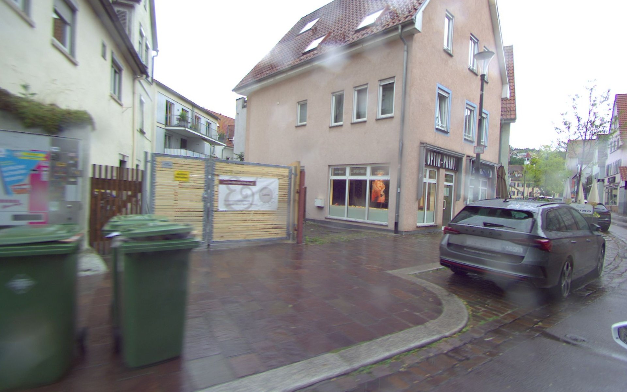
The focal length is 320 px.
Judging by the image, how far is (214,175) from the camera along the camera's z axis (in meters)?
7.02

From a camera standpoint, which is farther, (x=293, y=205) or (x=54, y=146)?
(x=293, y=205)

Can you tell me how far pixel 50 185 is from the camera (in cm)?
453

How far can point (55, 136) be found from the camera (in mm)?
4546

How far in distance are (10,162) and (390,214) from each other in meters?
9.26

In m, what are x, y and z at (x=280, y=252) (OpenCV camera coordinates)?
(-0.90, 1.30, 8.05)

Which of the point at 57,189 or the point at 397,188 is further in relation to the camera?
the point at 397,188

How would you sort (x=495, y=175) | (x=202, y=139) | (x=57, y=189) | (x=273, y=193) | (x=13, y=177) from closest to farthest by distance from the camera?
(x=13, y=177)
(x=57, y=189)
(x=273, y=193)
(x=495, y=175)
(x=202, y=139)

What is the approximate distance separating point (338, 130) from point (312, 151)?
5.29ft

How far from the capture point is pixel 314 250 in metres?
13.2

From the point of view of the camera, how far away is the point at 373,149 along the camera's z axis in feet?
36.8

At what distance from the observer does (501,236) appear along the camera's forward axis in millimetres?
4820

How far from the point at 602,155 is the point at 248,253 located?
189ft

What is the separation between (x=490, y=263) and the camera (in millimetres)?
4800

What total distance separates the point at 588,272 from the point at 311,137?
9.90 metres

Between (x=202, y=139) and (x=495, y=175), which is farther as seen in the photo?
(x=202, y=139)

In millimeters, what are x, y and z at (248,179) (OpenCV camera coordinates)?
(-1578, -430, 7479)

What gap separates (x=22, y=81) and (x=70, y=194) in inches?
70.9

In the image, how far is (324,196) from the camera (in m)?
13.0

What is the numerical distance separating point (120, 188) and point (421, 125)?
358 inches

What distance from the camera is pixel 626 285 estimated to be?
5.86 m

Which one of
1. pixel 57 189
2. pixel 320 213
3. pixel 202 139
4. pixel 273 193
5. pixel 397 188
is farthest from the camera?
pixel 202 139

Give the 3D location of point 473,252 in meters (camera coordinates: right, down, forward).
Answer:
(2.43, 0.80, 4.98)
